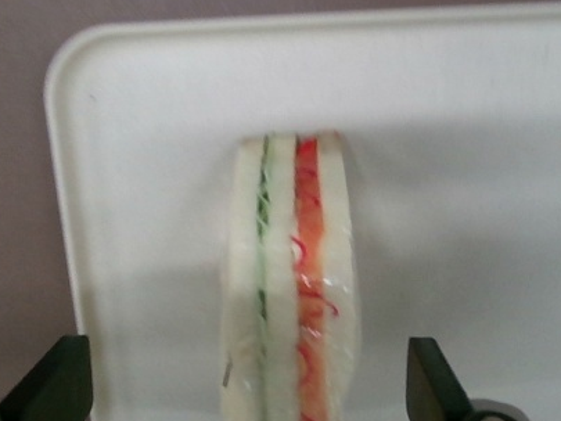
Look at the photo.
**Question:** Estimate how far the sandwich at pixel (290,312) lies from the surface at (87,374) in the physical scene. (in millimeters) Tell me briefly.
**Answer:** About 73 mm apart.

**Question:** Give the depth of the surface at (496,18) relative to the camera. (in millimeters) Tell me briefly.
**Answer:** Somewhere near 238 mm.

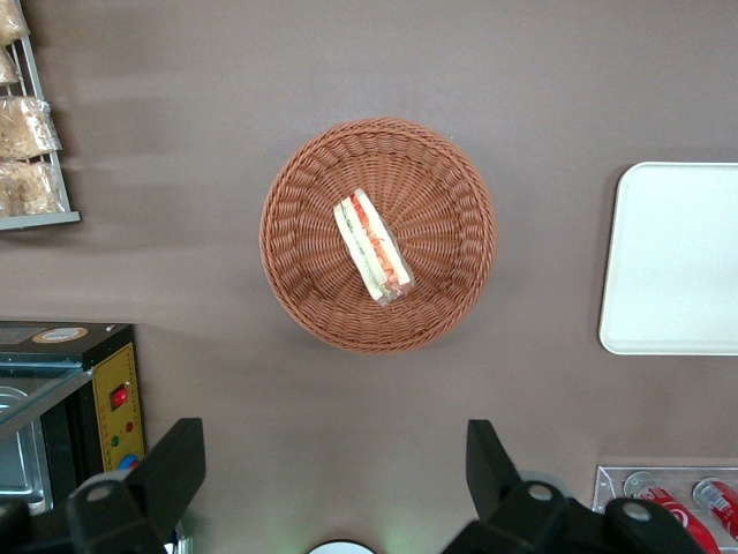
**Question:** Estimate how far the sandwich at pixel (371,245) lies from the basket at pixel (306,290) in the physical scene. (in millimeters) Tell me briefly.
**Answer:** About 134 mm apart.

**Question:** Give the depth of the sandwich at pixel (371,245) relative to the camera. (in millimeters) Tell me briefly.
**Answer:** Somewhere near 518 mm.

